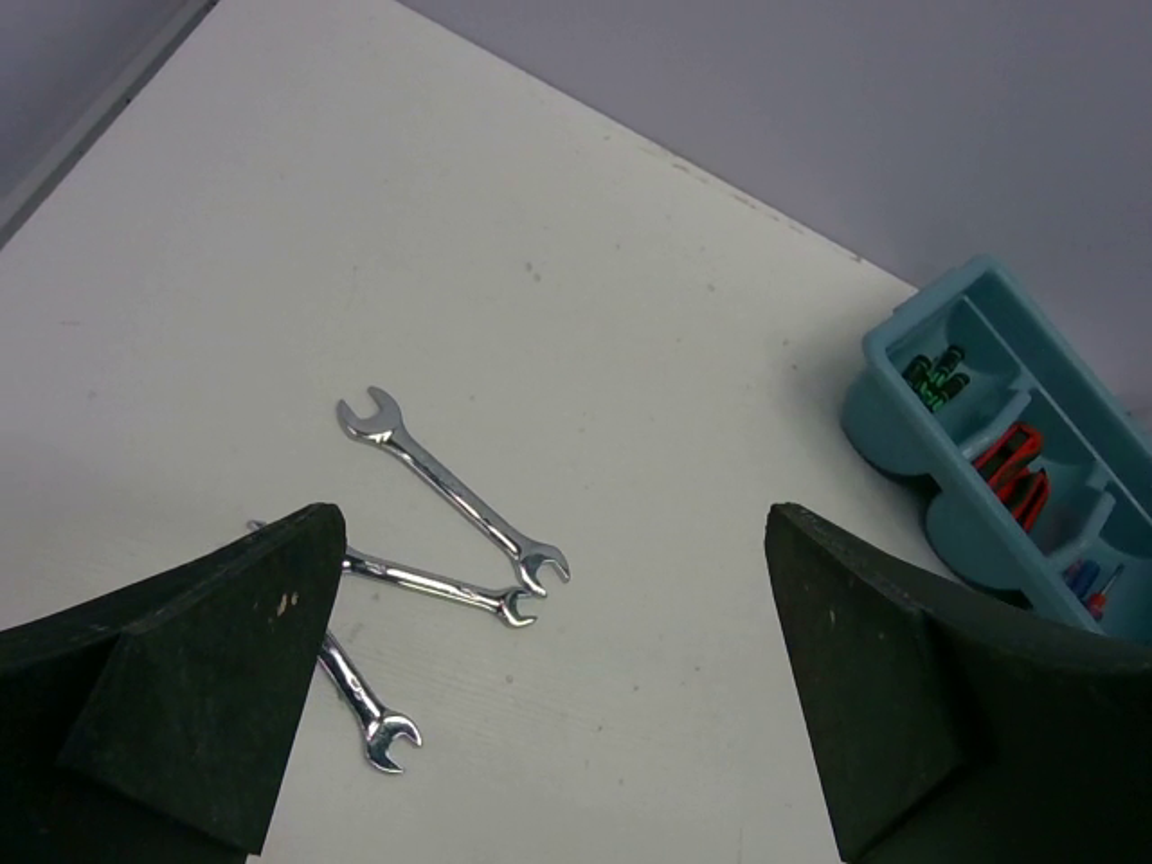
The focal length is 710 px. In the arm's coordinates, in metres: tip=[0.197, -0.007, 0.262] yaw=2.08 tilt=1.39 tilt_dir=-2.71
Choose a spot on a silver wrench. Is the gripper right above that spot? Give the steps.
Silver wrench: pixel (362, 566)
Going straight down, the gripper lands at: (359, 696)
Offset right in the picture: about -0.008 m
Offset up in the picture: about 0.071 m
Picture right, in the arm's axes = (cos(yaw), sin(yaw)) = (cos(2.08), sin(2.08)) = (-0.487, 0.873)
Picture up, in the arm's axes = (-sin(yaw), cos(yaw)) = (-0.873, -0.487)
Move = offset right * picture right + offset up * picture up = -0.008 * (-0.487, 0.873) + 0.071 * (-0.873, -0.487) = (-0.058, -0.042) m
Target = tip + move = (0.197, -0.007) + (-0.058, -0.042) = (0.139, -0.049) m
Length of the move = sqrt((-0.058)^2 + (-0.042)^2) = 0.072 m
Lined up (within 0.02 m)? 0.072 >= 0.02, so no
